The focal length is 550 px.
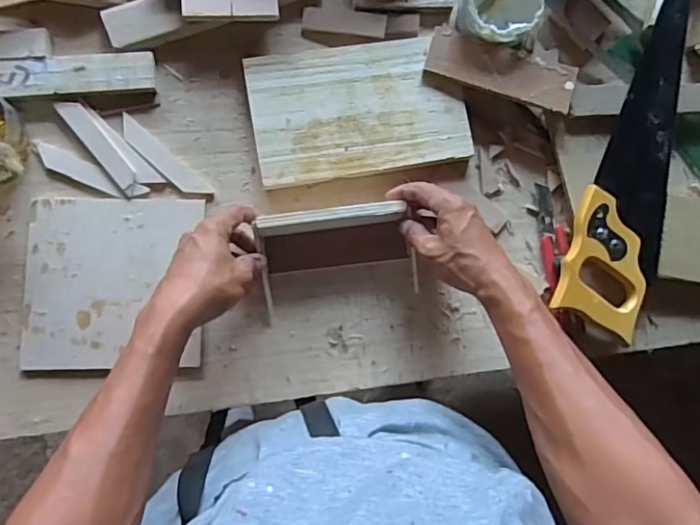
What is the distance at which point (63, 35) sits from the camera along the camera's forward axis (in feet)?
1.983

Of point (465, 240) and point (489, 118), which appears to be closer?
point (465, 240)

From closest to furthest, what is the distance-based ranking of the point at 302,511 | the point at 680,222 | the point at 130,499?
the point at 302,511 < the point at 130,499 < the point at 680,222

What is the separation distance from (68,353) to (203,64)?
1.102ft

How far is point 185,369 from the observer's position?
0.579 meters

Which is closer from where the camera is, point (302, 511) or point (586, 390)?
point (302, 511)

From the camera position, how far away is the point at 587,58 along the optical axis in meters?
0.645

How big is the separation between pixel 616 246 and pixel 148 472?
0.494 meters

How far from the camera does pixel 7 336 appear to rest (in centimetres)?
56.6

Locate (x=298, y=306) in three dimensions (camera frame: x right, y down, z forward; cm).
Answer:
(-5.5, 4.7, 59.3)

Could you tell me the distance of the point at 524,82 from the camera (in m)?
0.600

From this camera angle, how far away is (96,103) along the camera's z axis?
59.2 cm

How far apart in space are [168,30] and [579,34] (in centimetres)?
46.7

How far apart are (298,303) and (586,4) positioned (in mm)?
482

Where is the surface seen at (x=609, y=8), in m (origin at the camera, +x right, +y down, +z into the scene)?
(0.312, -0.305, 0.643)

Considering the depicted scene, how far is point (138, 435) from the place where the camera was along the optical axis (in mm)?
390

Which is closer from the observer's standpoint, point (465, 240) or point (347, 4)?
point (465, 240)

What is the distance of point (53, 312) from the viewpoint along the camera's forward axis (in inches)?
22.29

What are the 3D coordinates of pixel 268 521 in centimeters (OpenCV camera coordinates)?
(-4.5, 14.4, 31.5)

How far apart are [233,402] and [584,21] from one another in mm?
582

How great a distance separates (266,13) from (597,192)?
403 mm

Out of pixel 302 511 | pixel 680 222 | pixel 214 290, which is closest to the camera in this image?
pixel 302 511

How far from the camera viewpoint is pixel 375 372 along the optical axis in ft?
1.930
